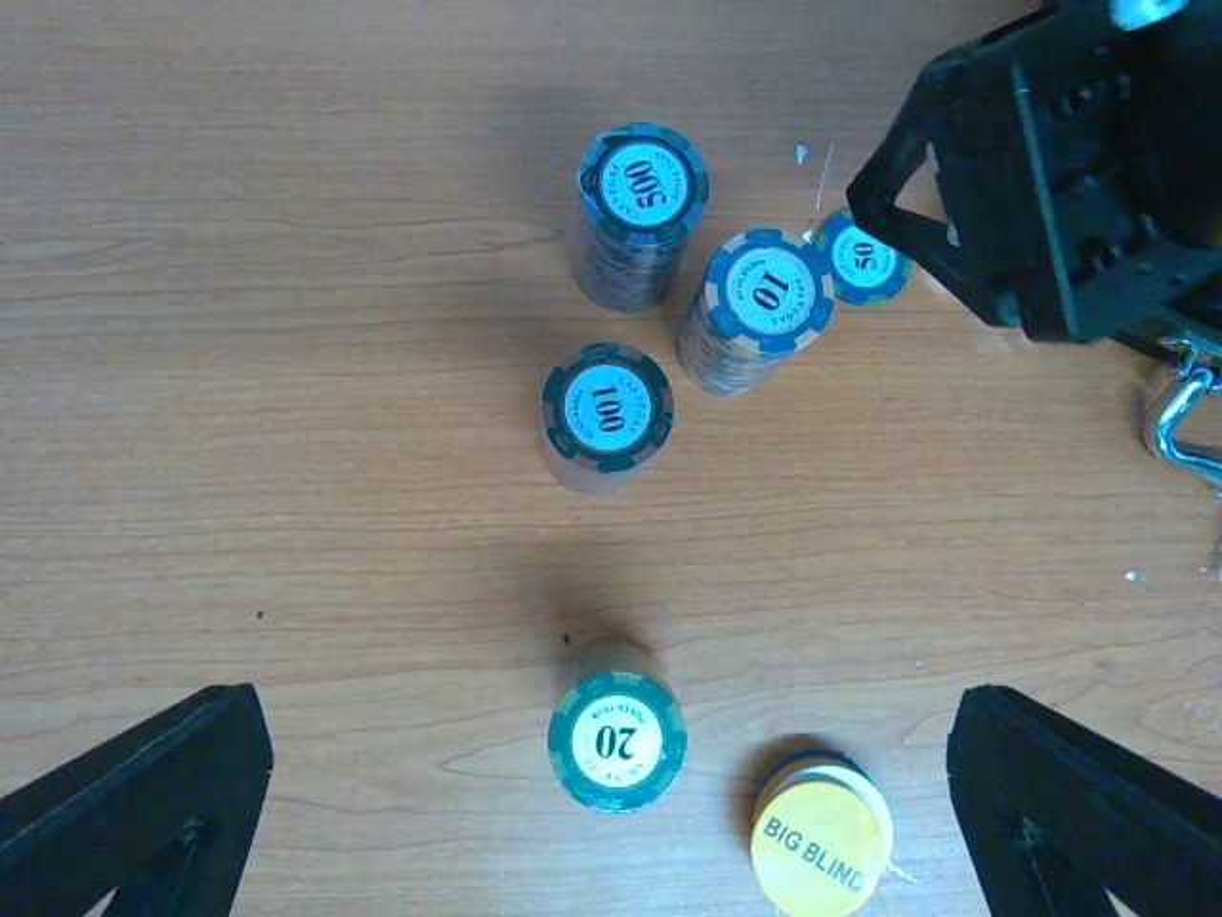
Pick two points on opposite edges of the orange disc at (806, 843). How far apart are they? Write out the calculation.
Physical span ≈ 4.8 cm
Edge pixels: (757, 819), (878, 879)
Span in pixels = sqrt((878 - 757)^2 + (879 - 819)^2) = 135 px
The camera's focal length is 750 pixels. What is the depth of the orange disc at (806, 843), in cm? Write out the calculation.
Distance = focal length * physical span / span in pixels = 750 * 4.8 / 135 = 26.7 cm
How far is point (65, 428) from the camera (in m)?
0.280
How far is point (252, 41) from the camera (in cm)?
29.8
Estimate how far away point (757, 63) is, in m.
0.308
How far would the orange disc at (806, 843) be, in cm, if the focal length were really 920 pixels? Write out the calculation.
Distance = focal length * physical span / span in pixels = 920 * 4.8 / 135 = 32.7 cm
